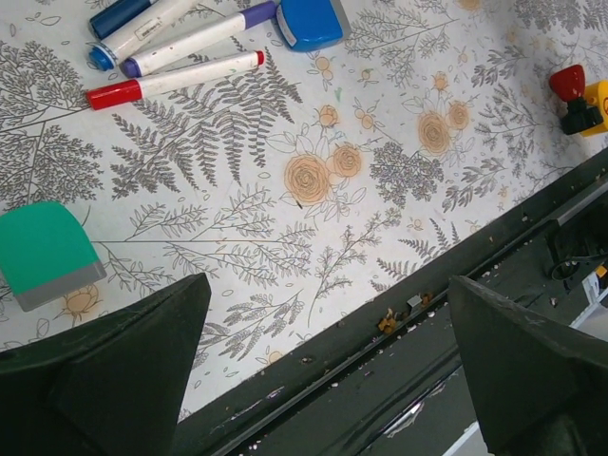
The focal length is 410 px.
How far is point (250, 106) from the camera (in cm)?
30.4
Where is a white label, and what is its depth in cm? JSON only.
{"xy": [147, 28], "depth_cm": 25.9}
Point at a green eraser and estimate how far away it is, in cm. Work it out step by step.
Location: (47, 258)
Edge pixels: (21, 207), (64, 294)
Size in the image = √((64 - 21)² + (294 - 207)²) = 97 px
Physical size ≈ 5.1 cm
Depth = focal length · physical size / size in the image = 410 · 5.1 / 97 = 21.6 cm
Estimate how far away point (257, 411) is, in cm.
30.2
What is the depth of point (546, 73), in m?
0.494
